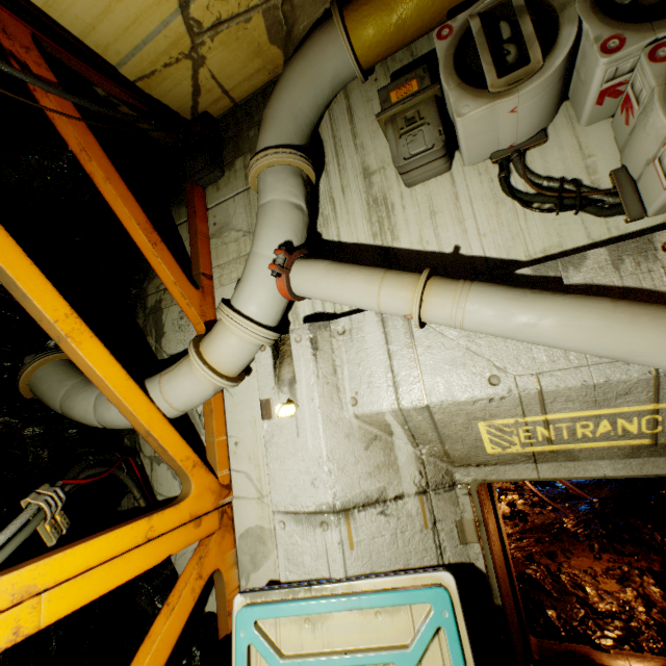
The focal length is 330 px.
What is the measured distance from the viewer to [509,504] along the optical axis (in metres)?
7.89

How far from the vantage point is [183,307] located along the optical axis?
3799mm

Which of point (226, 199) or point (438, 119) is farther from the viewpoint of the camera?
point (226, 199)

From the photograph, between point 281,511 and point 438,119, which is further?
point 281,511

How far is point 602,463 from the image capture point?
247 centimetres

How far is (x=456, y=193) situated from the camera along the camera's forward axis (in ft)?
9.56

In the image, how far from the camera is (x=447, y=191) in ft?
9.68

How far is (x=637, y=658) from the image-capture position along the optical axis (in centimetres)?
359

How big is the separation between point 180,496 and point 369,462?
1922 mm

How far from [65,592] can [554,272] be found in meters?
3.95

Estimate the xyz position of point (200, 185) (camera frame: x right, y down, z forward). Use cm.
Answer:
(-173, -192, 433)

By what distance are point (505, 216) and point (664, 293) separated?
1167mm

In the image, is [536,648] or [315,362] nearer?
[315,362]

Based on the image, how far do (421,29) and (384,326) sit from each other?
2.52 m

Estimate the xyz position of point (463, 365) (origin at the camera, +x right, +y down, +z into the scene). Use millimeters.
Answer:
(969, 243, 2471)

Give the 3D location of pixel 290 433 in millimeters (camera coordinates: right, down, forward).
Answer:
(-371, 883, 2928)

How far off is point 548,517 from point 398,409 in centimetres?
675

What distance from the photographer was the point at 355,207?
3.35 metres

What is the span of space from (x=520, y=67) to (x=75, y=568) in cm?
469

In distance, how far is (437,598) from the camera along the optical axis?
2.21 meters

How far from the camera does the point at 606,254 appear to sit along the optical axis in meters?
2.15

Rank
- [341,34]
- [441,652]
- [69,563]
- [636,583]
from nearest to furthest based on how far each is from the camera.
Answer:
[441,652], [69,563], [341,34], [636,583]

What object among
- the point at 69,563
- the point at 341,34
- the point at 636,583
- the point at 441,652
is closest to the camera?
the point at 441,652
